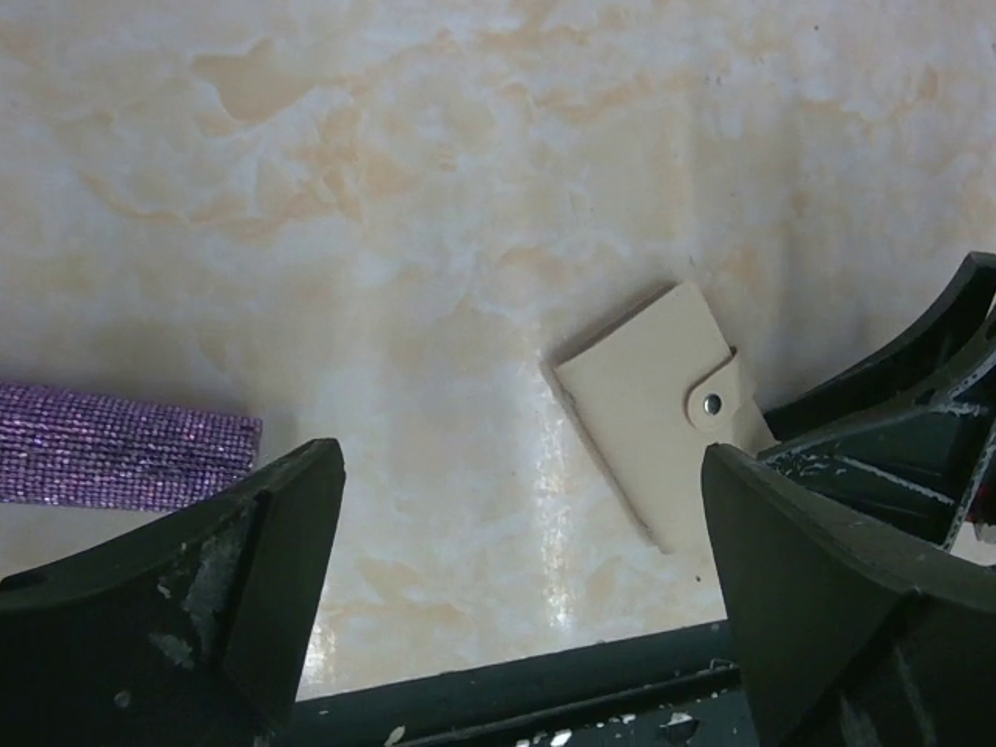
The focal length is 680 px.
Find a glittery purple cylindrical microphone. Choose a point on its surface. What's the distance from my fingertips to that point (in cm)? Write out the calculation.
Where the fingertips would meet: pixel (516, 461), depth ≈ 14.9 cm
Glittery purple cylindrical microphone: pixel (33, 438), depth ≈ 20.4 cm
Ahead = object depth - fingertip depth = 20.4 - 14.9 = 5.5 cm
Right of the fingertips ≈ -14.8 cm
Down from the fingertips ≈ 0.0 cm
Straight-line distance = √(ahead² + right² + down²) = √(5.5² + (-14.8)² + 0.0²) = 15.8 cm
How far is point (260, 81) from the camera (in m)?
0.254
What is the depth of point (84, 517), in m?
0.240
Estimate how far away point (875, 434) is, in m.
0.265
